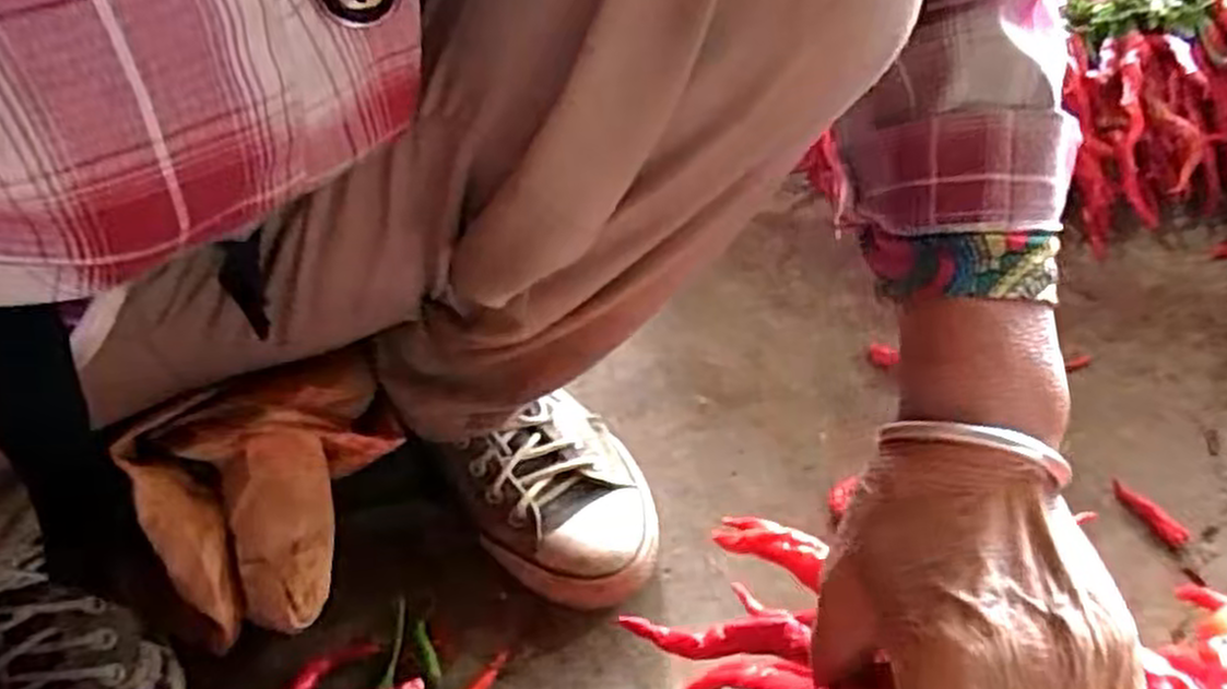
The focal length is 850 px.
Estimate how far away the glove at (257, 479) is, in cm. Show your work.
Endpoints: (142, 534), (405, 434)
Actual size ≈ 13.9 cm
Size in the image = sqrt((405 - 142)^2 + (534 - 434)^2) = 281 px
Depth = focal length * actual size / size in the image = 850 * 13.9 / 281 = 42.0 cm
